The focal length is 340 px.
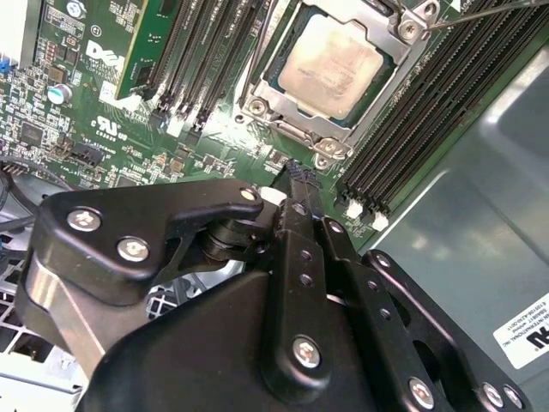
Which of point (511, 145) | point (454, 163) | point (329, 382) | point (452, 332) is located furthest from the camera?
point (454, 163)

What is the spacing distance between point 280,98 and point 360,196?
0.258ft

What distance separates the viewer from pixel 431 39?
169 mm

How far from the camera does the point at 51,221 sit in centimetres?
6.5

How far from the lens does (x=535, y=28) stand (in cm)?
16.6

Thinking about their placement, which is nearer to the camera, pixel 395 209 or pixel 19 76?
pixel 19 76

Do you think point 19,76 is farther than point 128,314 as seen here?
Yes

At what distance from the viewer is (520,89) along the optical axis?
0.180 meters

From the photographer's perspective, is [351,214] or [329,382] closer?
[329,382]

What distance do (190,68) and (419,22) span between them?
4.53 inches

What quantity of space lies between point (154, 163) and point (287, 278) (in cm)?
15.4

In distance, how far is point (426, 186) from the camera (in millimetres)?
212

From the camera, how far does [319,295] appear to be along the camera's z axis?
0.079m

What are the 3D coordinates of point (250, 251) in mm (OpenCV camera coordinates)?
(-7, 16, 114)

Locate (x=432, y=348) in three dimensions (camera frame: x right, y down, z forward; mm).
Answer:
(46, 41, 96)

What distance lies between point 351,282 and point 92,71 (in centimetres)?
17.0

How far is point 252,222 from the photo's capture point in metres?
0.111

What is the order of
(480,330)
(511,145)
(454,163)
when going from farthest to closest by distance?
(454,163)
(511,145)
(480,330)

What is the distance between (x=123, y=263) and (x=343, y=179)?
165 millimetres

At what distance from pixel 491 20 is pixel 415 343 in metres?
0.159

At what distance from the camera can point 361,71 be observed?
0.171 metres

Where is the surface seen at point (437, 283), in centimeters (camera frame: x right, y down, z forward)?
(8.5, 4.1, 17.5)

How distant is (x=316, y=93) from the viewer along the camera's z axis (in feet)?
0.579
